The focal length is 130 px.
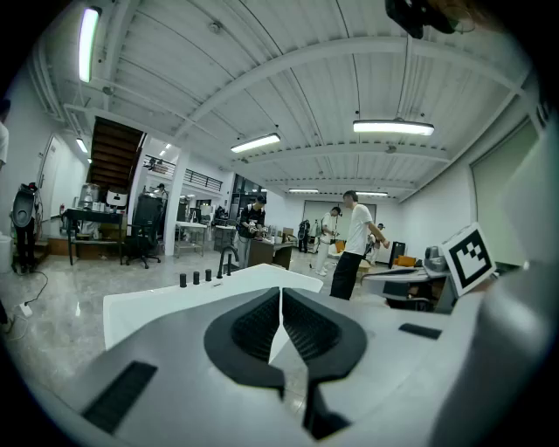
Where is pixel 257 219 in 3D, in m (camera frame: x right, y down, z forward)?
(-0.386, -0.068, 2.386)

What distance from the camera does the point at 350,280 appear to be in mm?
1529

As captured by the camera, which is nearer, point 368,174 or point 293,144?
point 293,144

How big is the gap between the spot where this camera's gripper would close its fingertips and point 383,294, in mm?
153

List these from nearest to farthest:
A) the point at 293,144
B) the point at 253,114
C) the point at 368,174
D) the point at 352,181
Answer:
the point at 253,114 → the point at 293,144 → the point at 368,174 → the point at 352,181

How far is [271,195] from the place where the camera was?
616.5cm

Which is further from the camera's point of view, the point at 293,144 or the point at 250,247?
the point at 293,144

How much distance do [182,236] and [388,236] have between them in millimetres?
7589

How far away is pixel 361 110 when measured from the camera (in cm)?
141.2

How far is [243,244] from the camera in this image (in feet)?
7.84

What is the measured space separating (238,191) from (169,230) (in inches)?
151.00

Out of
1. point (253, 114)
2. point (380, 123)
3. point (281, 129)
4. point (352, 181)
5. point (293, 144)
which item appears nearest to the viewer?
point (380, 123)

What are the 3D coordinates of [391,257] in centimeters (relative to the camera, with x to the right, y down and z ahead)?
(469.8, 144.4, 440.7)

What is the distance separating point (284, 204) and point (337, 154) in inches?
142.32

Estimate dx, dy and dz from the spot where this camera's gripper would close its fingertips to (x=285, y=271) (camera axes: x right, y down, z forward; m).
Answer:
(0.069, 0.500, 1.336)

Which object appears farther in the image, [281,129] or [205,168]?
[205,168]

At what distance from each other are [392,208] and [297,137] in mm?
5107

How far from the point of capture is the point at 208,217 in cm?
573.7

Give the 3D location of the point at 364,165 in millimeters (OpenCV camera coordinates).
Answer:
(2264, -1524, 2953)

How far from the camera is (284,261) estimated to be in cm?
271.5

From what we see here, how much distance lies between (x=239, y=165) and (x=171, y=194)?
237.3 cm

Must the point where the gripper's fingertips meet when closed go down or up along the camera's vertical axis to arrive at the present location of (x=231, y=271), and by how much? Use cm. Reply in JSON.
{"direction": "down", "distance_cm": 69.8}

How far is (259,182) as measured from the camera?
5072mm

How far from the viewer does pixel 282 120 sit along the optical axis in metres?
2.02

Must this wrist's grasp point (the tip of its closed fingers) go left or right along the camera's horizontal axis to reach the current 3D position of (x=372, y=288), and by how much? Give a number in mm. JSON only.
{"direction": "right", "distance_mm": 134}

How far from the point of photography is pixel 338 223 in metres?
5.55

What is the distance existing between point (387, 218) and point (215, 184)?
25.857 ft
